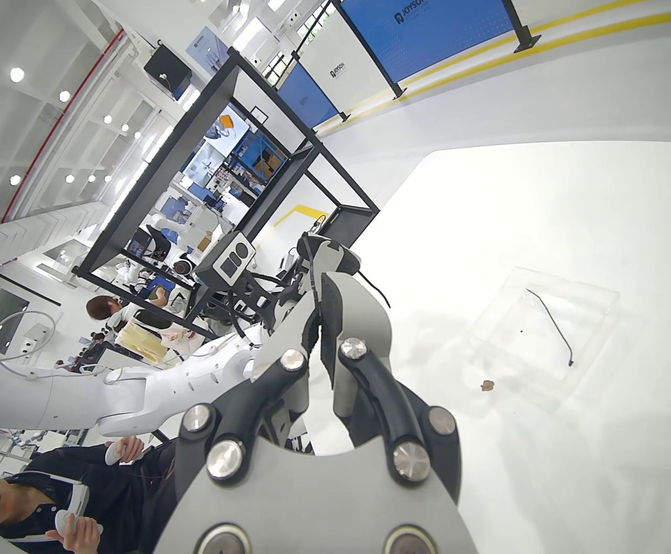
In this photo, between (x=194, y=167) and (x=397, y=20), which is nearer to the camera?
(x=397, y=20)

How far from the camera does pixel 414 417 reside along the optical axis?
0.069m

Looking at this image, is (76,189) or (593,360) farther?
(76,189)

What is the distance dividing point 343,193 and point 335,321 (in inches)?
98.90

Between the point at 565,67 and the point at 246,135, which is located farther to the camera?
the point at 246,135

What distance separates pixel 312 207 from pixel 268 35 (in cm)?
334.3

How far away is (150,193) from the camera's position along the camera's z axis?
853mm

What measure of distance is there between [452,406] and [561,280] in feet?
0.602

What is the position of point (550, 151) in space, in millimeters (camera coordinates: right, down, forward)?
(333, -192, 360)

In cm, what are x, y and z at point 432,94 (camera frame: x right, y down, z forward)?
(102.6, -182.6, 242.2)

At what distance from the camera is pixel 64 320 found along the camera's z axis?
3733mm

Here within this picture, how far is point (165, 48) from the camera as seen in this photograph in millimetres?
2764

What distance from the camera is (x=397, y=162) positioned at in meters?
2.159

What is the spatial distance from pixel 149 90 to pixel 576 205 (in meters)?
5.829

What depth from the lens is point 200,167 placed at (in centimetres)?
379.0

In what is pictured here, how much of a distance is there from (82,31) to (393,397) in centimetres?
576.2

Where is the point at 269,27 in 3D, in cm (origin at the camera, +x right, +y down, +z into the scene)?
(-93.5, -396.6, 375.1)

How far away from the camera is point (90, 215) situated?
14.672ft

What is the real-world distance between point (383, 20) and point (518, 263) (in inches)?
126.72

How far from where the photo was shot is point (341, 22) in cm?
267.3

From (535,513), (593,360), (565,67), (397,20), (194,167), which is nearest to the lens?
(535,513)

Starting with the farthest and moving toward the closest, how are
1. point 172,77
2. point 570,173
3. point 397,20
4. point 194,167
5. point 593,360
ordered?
point 194,167
point 172,77
point 397,20
point 570,173
point 593,360

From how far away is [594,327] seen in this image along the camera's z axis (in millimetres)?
228
